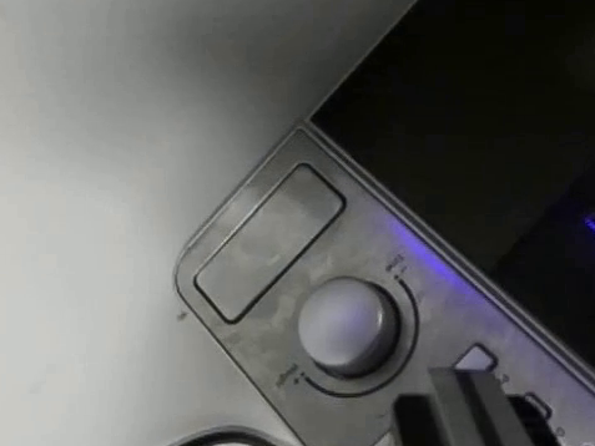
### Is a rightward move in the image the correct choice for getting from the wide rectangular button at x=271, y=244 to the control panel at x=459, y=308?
yes

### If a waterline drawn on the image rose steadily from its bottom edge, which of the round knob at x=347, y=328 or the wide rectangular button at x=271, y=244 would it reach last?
the wide rectangular button

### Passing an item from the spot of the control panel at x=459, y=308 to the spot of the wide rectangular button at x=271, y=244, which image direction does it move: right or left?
left

